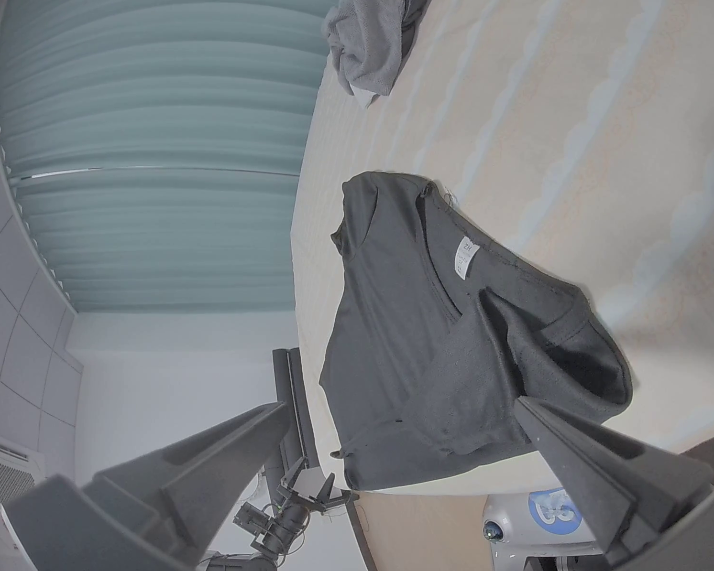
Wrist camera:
- closest to cam between pixel (497, 330) and pixel (179, 373)?
1: pixel (179, 373) 2: pixel (497, 330)
- 2
- From the camera's point of view, is pixel (195, 399) more than 1 m away?
1: No 2: Yes
- 2
- Work out how far pixel (250, 304) is from the camera's viewpoint.
1: 10.10 m 2: 6.41 m 3: 4.06 m 4: 2.58 m
- 4
- Estimate the distance from the camera to pixel (473, 335).
1: 0.12 m 2: 0.08 m 3: 0.06 m 4: 0.17 m
- 4
- Let me know the depth of pixel (259, 193).
1: 0.82 m 2: 1.67 m
- 2
- Work out how far pixel (497, 330) is from pixel (250, 304).
1: 4.69 m 2: 2.72 m
- 2
